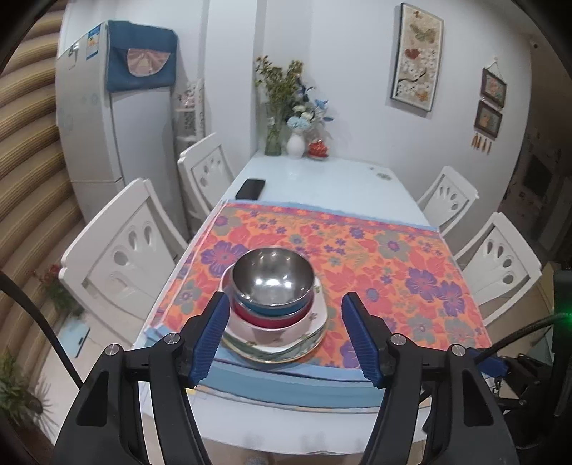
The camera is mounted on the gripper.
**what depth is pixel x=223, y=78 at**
80.1 centimetres

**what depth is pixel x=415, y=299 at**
43.2 centimetres

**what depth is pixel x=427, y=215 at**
102.0 centimetres

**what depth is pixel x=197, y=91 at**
82.1 centimetres

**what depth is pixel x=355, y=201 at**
78.9 centimetres

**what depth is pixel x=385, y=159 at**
113.7 centimetres

